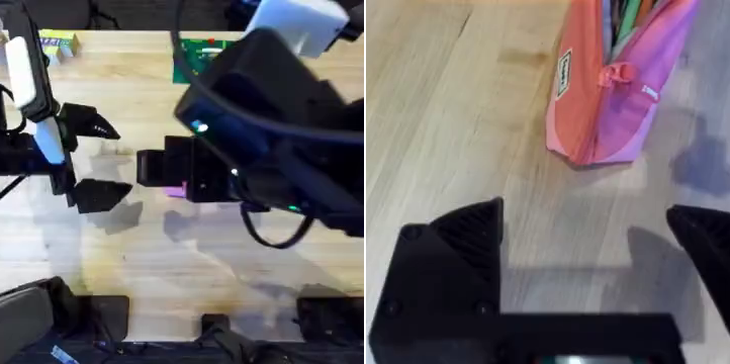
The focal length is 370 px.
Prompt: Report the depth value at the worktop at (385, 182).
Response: ~12.0 inches

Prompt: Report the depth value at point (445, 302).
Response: ~4.8 inches

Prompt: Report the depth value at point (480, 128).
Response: ~12.8 inches

